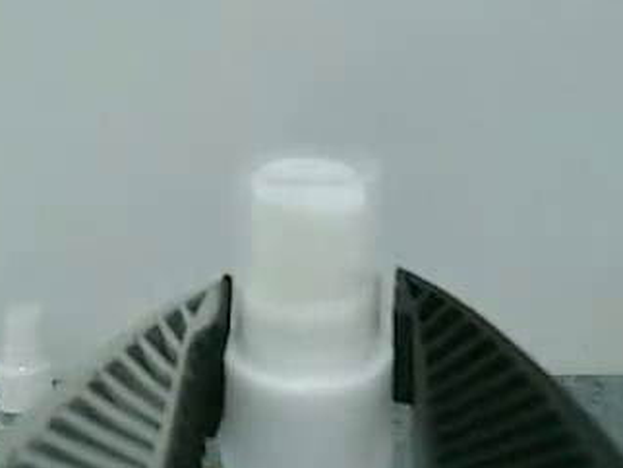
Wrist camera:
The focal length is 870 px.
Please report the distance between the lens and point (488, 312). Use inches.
27.1 in

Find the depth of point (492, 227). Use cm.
65.6 cm

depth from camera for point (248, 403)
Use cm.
12.5 cm

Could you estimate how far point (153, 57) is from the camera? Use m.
0.507 m

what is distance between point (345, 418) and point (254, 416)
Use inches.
0.5 in

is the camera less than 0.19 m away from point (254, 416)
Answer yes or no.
Yes

